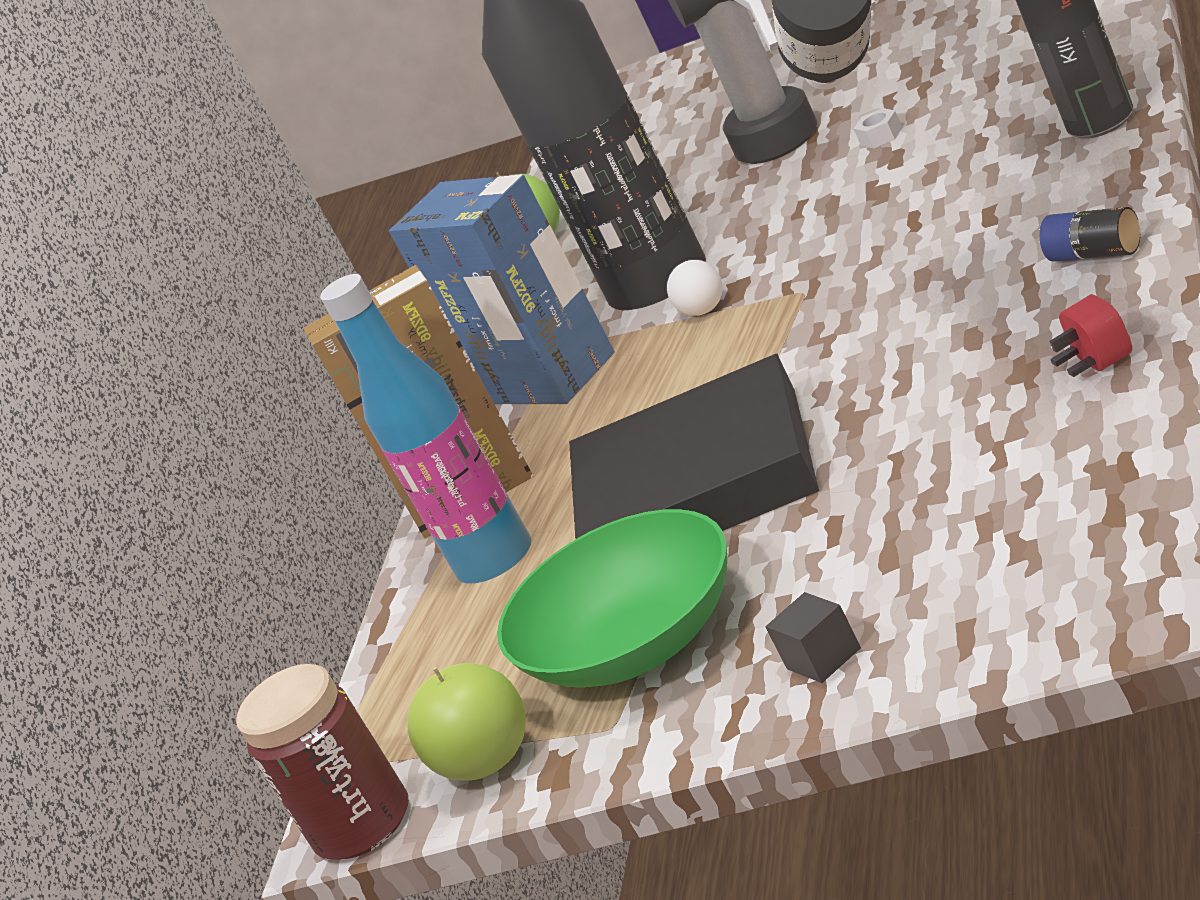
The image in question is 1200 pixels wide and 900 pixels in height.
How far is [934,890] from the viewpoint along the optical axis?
2.56m

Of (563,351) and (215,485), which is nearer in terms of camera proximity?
(563,351)

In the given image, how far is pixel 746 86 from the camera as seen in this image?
2.06 metres

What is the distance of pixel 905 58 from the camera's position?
7.003 feet

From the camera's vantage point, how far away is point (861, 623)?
1457 millimetres

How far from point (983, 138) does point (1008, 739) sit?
2.351 feet

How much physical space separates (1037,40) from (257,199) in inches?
36.16

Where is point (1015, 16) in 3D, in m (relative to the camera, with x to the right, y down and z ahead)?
(0.358, -0.373, 2.106)

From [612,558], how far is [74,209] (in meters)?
0.75

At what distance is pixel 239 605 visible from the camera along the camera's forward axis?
85.85 inches

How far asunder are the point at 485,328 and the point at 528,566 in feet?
0.82

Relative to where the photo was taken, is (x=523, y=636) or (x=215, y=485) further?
(x=215, y=485)

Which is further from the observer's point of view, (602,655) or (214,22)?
(214,22)

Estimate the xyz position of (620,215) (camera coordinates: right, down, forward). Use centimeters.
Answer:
(1.6, -18.3, 190.8)

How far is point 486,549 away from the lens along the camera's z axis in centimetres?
168.4

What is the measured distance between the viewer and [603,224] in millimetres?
1913

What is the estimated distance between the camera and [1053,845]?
8.338 feet
